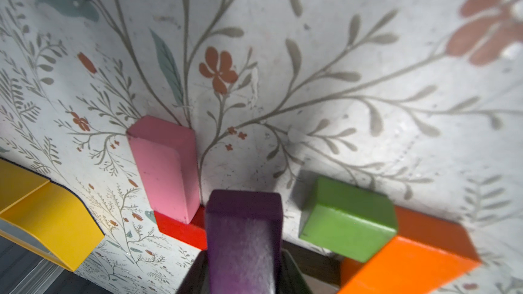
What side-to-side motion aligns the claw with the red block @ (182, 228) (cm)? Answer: left by 4.4 centimeters
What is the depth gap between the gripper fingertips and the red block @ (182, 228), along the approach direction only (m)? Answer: 0.035 meters
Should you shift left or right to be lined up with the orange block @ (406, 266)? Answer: right
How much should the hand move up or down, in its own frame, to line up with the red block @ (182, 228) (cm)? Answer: down by 2.1 centimeters
